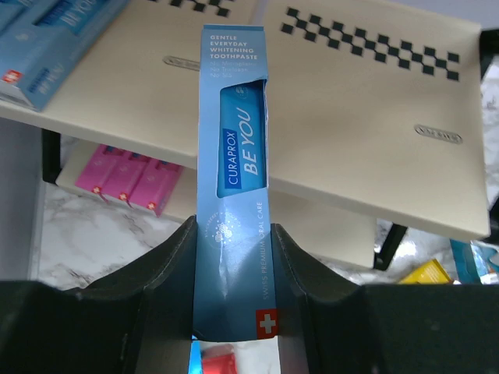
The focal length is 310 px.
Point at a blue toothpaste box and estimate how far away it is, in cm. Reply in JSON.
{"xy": [235, 294], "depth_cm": 12.1}
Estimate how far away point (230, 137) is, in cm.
14.6
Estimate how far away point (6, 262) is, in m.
0.40
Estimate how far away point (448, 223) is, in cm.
23.6
